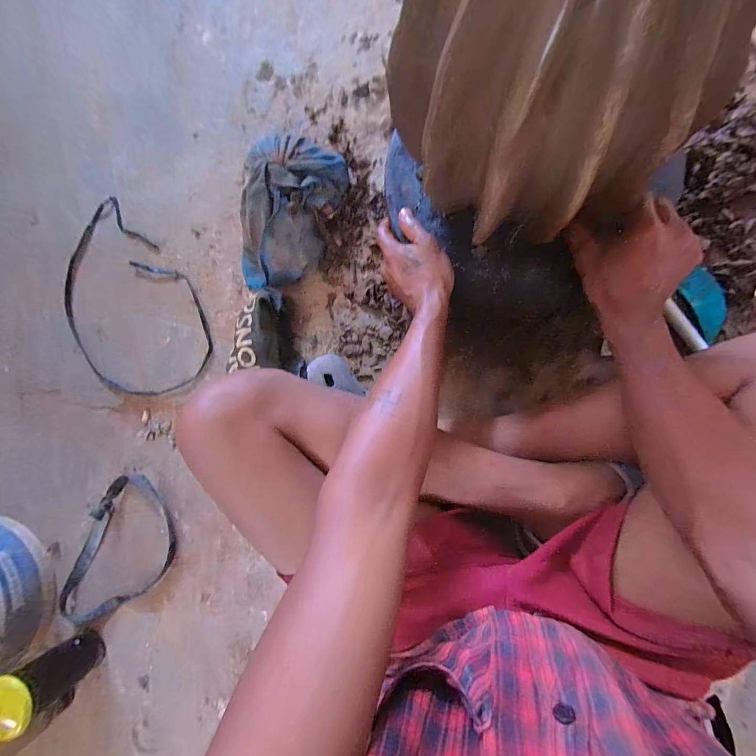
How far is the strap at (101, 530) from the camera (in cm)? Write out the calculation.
Opposite edges: (137, 472), (78, 628)
Physical span ≈ 29.1 cm
Apparent span = sqrt((137 - 78)^2 + (628 - 472)^2) = 167 px
Focal length ≈ 360 px
Depth = focal length * physical span / apparent span = 360 * 29.1 / 167 = 62.7 cm
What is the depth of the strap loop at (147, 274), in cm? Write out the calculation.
Opposite edges: (77, 242), (200, 377)
Physical span ≈ 32.2 cm
Apparent span = sqrt((200 - 77)^2 + (377 - 242)^2) = 183 px
Depth = focal length * physical span / apparent span = 360 * 32.2 / 183 = 63.3 cm
